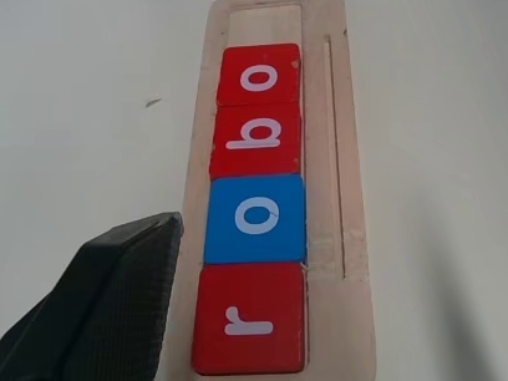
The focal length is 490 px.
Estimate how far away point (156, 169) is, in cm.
17.0
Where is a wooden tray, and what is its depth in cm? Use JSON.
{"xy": [303, 16], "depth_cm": 19.9}
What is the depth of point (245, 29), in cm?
20.0
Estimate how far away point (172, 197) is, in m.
0.163
